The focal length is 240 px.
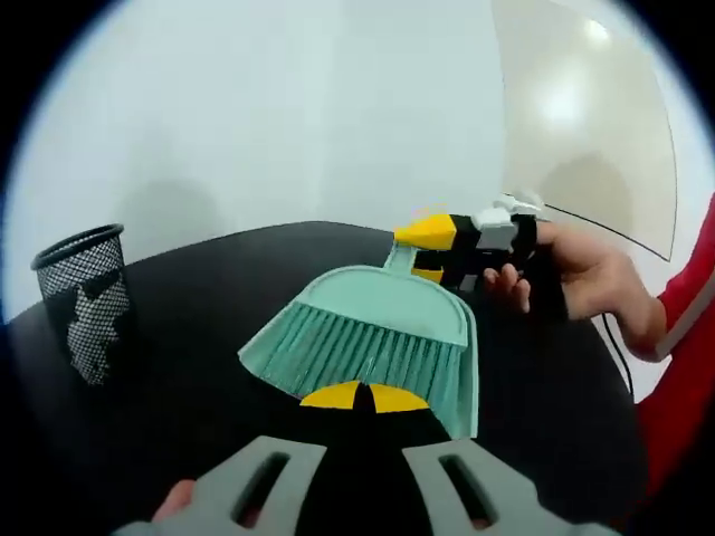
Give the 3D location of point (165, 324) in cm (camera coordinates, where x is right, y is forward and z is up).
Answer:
(-17.5, 14.8, -4.3)

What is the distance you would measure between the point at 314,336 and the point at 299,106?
654 millimetres

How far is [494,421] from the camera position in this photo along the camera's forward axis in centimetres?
10.1

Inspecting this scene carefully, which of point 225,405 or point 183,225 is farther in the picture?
point 183,225

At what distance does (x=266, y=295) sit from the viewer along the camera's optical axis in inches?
8.86

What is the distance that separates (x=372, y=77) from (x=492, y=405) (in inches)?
29.38

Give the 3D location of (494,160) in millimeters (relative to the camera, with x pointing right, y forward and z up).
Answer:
(295, 436, 265)

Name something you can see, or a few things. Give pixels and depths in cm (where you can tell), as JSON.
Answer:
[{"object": "mesh pen holder", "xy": [87, 296]}, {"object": "dark tabletop", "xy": [222, 279], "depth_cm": 24.7}, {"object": "dustpan", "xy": [454, 325]}]

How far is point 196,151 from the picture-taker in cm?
33.5

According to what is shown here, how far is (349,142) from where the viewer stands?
59.6 centimetres

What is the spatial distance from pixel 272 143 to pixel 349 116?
23.7 centimetres

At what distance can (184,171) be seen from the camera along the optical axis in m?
0.33

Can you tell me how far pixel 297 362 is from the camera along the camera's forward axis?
5.04 inches

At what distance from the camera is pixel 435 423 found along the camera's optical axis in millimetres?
71

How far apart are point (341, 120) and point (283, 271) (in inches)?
21.29

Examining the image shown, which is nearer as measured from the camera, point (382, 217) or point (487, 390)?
point (487, 390)

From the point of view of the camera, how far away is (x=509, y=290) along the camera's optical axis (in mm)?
175

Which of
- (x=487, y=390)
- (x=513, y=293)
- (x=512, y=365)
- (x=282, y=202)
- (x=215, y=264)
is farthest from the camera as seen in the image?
(x=282, y=202)
